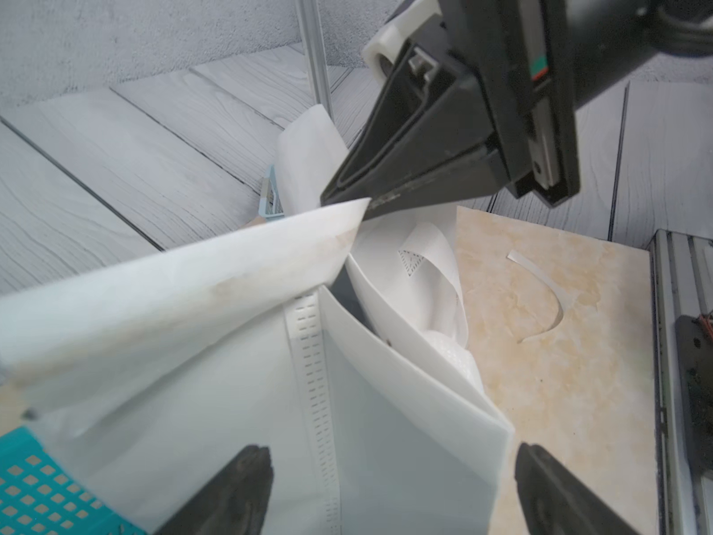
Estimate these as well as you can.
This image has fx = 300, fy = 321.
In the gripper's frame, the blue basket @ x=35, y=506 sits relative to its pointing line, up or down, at 6.2 inches down.
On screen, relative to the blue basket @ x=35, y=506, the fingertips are higher.
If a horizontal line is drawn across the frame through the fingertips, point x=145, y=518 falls below it.
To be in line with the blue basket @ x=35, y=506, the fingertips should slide 10.4 inches left.
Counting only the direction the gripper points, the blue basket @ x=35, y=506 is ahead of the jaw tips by 2.7 inches.
